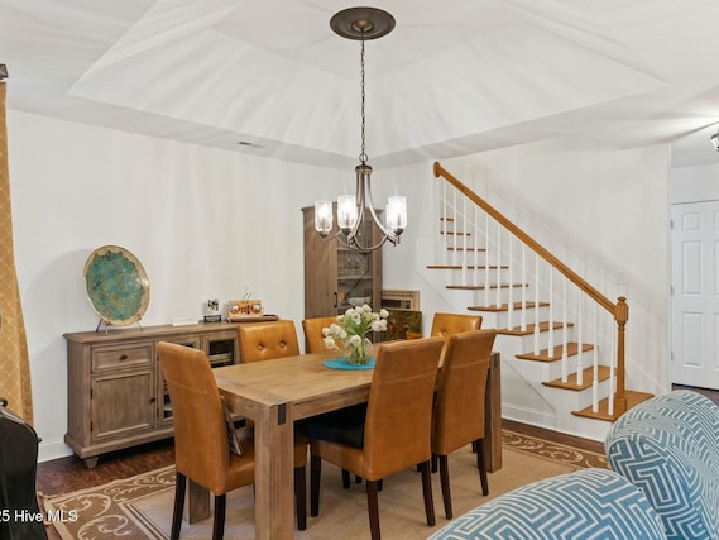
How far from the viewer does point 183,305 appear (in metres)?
4.28

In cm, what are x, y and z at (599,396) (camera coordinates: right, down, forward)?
(210, 110, 438)

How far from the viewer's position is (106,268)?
3.80 m

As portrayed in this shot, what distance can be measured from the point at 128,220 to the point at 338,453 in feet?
8.44

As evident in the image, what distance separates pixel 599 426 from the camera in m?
3.90

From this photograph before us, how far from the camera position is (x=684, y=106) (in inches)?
135

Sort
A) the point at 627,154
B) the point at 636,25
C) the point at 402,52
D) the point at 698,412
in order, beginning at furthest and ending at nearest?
the point at 627,154, the point at 402,52, the point at 636,25, the point at 698,412

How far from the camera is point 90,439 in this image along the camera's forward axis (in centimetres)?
341

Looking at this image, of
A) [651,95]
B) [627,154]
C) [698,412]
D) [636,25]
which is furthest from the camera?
[627,154]

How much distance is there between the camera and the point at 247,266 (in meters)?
4.71

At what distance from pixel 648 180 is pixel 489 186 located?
1.61 metres

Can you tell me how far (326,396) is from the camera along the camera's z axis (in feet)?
7.81

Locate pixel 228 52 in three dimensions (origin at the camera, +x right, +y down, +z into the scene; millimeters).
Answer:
(-945, -1564, 3655)

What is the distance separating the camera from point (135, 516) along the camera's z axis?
2.78 meters

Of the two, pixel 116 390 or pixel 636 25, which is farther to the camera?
pixel 116 390

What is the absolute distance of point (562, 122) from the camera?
149 inches

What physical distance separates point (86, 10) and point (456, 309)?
3.74 m

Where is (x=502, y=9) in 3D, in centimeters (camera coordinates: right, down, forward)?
(90, -164, 317)

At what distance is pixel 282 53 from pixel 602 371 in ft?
12.8

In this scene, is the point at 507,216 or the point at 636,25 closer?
the point at 636,25

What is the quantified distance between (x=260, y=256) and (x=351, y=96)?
169 centimetres

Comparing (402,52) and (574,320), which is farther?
(574,320)

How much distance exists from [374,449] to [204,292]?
254cm
